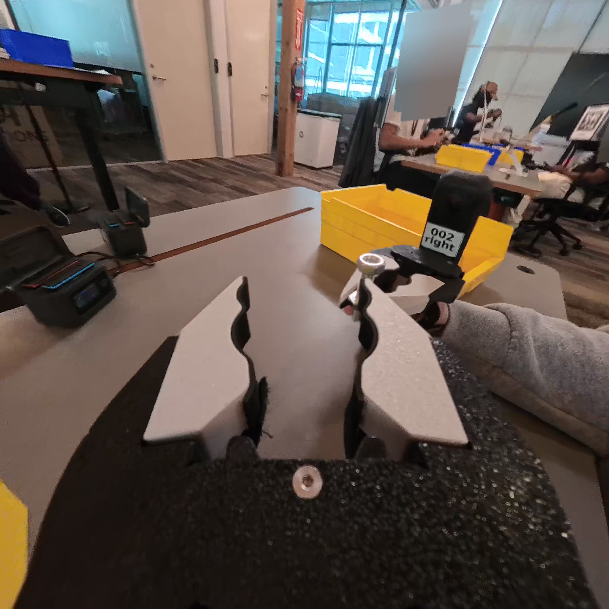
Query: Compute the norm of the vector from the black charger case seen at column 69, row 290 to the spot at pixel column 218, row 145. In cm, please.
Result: Around 472.9 centimetres.
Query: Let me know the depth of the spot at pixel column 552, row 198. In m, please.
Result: Maybe 2.347 metres.
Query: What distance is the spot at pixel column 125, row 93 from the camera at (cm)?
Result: I'd estimate 301.7 centimetres.
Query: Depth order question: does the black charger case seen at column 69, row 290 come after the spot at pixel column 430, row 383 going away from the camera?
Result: Yes.
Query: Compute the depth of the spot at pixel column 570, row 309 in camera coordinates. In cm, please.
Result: 173.3 centimetres from the camera.
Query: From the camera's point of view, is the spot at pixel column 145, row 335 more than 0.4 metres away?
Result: No.
